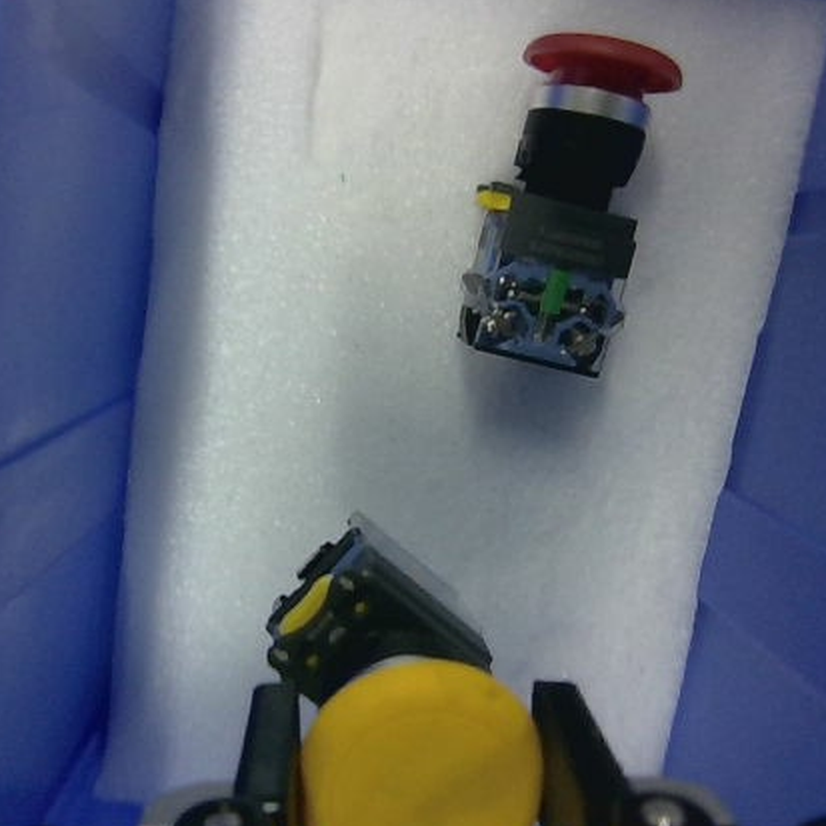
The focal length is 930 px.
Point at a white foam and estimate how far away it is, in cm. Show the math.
Position in the image: (351, 85)
Opposite edges: (147, 346), (735, 419)
Span in the image = sqrt((735 - 147)**2 + (419 - 346)**2) = 593 px
Physical span ~ 16.6 cm
Distance from the camera = focal length * physical span / span in the image = 930 * 16.6 / 593 = 26.0 cm
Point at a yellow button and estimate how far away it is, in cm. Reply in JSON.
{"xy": [423, 767], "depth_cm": 13.9}
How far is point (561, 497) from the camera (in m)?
0.264
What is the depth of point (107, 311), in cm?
22.9
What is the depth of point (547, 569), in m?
0.267
